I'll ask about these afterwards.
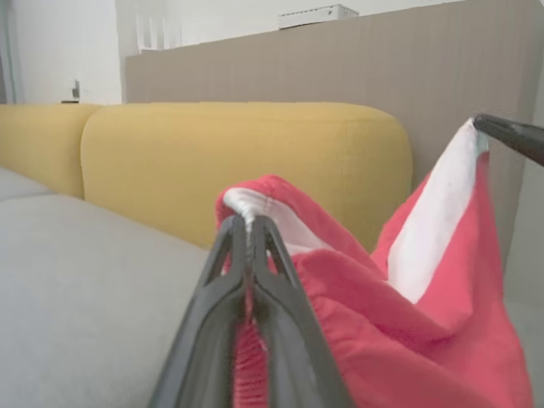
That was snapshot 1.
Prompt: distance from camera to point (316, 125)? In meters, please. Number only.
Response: 0.718

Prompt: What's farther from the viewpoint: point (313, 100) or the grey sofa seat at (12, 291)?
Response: point (313, 100)

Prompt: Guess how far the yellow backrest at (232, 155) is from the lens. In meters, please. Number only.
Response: 0.827

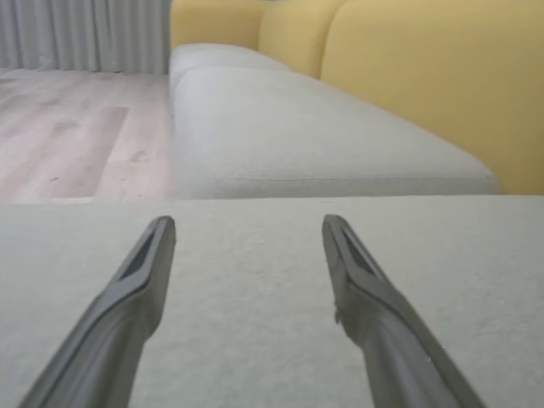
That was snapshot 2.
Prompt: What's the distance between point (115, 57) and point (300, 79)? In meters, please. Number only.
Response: 2.530

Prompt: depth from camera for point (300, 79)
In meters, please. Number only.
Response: 1.371

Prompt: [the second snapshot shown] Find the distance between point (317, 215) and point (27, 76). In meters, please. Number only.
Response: 3.233

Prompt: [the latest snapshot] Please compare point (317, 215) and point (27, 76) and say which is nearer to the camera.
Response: point (317, 215)

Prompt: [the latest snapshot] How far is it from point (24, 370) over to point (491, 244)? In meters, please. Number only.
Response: 0.385

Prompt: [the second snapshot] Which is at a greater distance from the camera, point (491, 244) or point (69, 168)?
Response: point (69, 168)

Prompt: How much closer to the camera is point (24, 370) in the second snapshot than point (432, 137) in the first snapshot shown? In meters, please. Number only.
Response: 0.666

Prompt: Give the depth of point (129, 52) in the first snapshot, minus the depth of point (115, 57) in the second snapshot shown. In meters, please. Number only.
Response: -1.569

